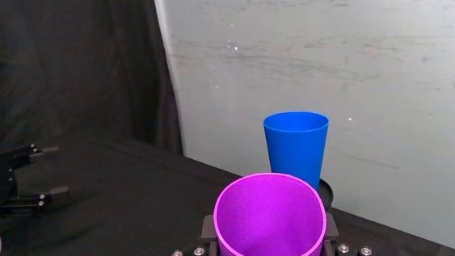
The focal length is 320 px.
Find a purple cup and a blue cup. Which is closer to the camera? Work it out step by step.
Purple cup: pixel (269, 232), depth ~ 17.7 cm
Blue cup: pixel (296, 145), depth ~ 28.6 cm
Depths: 17.7 < 28.6
Answer: purple cup
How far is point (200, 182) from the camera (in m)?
0.560
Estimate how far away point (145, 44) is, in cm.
97.6
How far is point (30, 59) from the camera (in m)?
0.765
